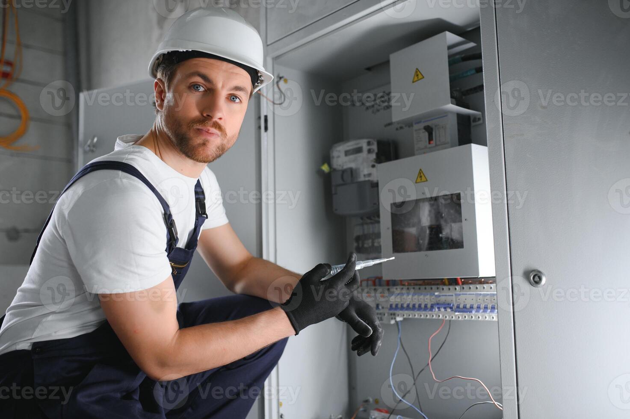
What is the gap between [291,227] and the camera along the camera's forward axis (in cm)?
225

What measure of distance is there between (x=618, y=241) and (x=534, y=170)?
267mm

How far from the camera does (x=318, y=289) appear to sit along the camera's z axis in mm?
1402

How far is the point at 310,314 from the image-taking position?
4.53ft

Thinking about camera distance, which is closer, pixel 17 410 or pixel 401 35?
pixel 17 410

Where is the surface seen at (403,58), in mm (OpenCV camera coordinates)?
(365, -624, 2049)

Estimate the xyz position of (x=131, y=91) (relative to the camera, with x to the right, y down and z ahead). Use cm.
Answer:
(-89, -58, 241)

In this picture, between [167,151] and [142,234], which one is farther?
[167,151]

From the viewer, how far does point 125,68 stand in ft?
11.0

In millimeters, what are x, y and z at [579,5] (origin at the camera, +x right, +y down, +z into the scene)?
(701, -541, 1312)

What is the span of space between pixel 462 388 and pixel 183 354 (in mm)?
1277

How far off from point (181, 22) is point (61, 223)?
73 cm

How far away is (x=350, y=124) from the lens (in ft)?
8.61

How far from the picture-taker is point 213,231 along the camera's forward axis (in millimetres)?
1849

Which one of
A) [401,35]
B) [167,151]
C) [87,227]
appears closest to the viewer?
[87,227]

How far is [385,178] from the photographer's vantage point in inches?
80.8

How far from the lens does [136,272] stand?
120 cm

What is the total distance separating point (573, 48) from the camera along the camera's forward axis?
1312 mm

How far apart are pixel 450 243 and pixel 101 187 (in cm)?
122

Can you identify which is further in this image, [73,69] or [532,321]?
[73,69]

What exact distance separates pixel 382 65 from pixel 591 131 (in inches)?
52.3

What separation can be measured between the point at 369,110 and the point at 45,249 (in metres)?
1.67

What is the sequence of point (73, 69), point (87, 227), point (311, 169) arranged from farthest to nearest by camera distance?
point (73, 69), point (311, 169), point (87, 227)
